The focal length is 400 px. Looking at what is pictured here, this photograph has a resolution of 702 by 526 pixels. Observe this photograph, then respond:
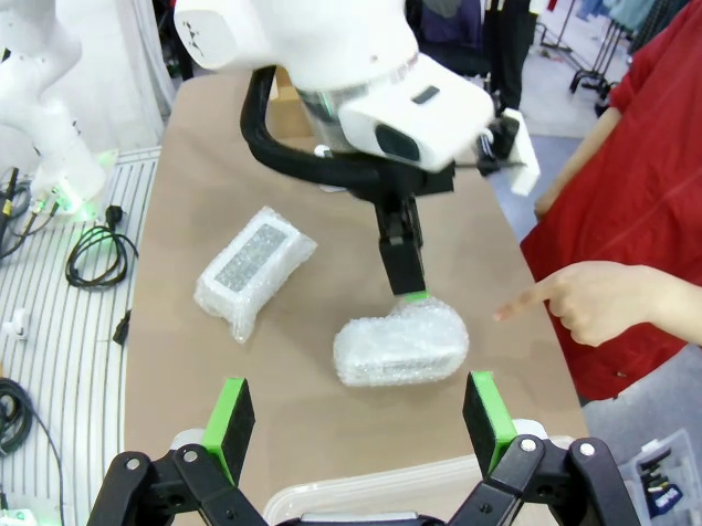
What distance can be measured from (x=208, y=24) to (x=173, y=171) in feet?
1.694

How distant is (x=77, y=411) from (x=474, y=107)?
28.10 inches

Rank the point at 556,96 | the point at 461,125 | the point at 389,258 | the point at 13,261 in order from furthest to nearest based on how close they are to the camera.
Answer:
the point at 556,96 → the point at 13,261 → the point at 389,258 → the point at 461,125

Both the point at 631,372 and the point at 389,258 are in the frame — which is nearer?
the point at 389,258

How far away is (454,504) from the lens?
1.285ft

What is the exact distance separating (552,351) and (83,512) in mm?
760

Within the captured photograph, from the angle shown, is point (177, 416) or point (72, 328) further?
point (72, 328)

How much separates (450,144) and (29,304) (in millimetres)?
852

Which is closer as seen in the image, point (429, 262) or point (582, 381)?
point (429, 262)

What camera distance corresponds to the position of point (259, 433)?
435 millimetres

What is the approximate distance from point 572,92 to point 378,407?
3300 mm

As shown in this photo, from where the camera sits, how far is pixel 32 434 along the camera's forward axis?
500 millimetres

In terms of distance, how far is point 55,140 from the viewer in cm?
64.5

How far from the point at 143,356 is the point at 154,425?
98 millimetres

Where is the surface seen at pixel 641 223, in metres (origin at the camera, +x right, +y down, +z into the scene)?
(0.416, -0.058, 0.469)

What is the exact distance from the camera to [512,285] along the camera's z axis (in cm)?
56.8

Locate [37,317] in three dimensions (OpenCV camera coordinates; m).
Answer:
(-0.630, 0.107, 0.628)

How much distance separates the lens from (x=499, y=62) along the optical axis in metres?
2.128

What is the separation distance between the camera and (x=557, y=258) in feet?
2.169

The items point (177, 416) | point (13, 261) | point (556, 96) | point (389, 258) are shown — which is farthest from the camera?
point (556, 96)

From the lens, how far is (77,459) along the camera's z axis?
1.619 ft

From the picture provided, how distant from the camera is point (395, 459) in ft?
1.393

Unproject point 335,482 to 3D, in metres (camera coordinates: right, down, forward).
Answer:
(-0.014, 0.197, 0.326)
